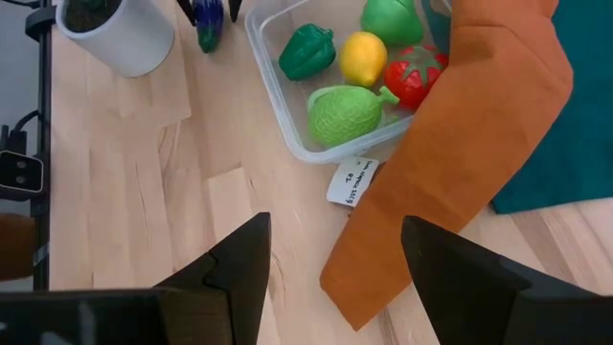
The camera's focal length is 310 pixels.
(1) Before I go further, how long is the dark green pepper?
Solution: 5.9 cm
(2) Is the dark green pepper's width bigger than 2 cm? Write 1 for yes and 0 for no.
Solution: 1
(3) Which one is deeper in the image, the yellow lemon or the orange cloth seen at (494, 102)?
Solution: the yellow lemon
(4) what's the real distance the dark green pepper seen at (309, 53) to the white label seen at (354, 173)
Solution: 11.8 cm
